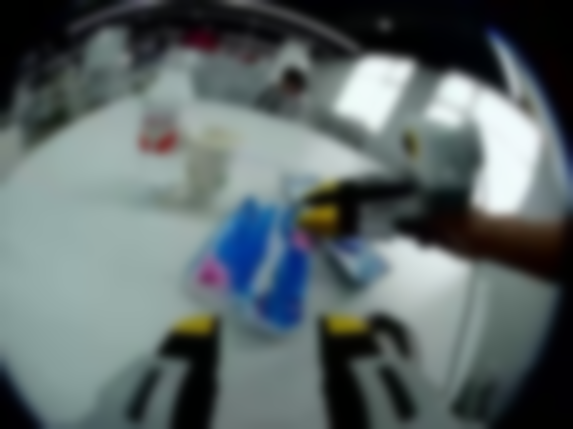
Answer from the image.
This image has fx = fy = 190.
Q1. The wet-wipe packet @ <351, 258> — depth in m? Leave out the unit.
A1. 0.24

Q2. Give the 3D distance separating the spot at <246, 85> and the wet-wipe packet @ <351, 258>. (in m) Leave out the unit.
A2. 1.02

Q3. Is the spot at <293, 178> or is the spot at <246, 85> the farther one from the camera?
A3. spot at <246, 85>

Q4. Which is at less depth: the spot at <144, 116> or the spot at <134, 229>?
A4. spot at <144, 116>

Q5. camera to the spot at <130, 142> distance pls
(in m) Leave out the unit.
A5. 0.27

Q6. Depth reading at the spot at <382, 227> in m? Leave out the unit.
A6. 0.15

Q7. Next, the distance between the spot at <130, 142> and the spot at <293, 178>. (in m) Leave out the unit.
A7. 0.34

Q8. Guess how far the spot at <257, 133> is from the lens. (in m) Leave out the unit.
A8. 0.47

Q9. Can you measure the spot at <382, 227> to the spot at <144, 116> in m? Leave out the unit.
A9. 0.25

